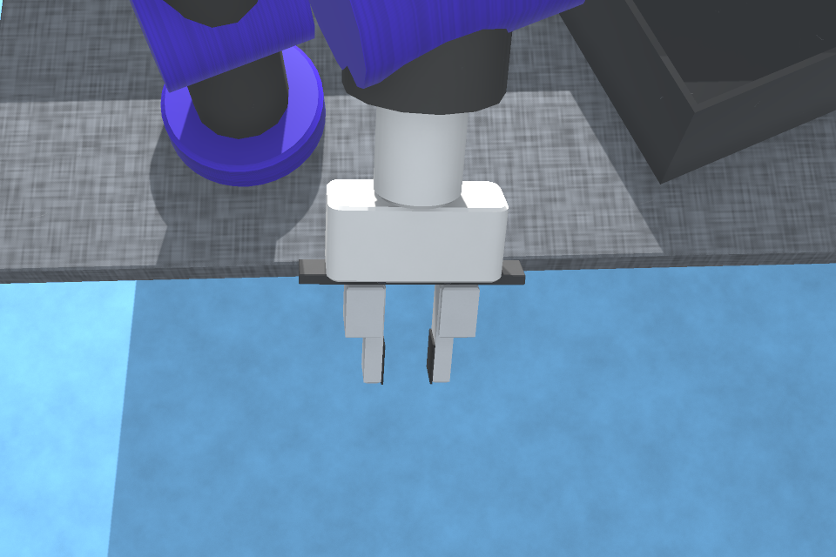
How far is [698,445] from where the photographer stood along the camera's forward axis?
152.9 centimetres

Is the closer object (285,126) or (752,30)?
(285,126)

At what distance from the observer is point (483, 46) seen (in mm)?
494

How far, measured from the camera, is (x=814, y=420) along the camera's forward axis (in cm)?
154.3

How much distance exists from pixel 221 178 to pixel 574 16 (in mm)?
334

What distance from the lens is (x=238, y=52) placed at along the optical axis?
0.771 meters

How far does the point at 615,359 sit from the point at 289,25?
928mm

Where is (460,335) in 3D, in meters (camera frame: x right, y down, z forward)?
(0.022, 0.030, 0.589)

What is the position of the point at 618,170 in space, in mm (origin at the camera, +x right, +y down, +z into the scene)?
(169, -91, 936)

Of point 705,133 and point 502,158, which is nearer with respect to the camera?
point 705,133

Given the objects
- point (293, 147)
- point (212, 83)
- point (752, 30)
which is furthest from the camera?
point (752, 30)

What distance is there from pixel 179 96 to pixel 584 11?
1.136 ft

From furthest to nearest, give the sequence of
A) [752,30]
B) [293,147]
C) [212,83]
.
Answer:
1. [752,30]
2. [293,147]
3. [212,83]

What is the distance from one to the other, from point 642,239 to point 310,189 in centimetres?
27.8

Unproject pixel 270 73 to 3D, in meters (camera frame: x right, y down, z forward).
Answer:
(-0.112, -0.156, 0.846)

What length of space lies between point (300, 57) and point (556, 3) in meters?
0.467

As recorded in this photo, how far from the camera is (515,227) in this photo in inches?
36.06

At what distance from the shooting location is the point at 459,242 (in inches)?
21.88

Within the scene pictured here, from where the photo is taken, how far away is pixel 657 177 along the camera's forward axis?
0.932 m

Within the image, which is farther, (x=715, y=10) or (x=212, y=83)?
(x=715, y=10)

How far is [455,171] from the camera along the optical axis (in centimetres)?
54.0

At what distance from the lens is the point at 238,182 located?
3.004ft

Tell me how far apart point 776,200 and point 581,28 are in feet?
0.725
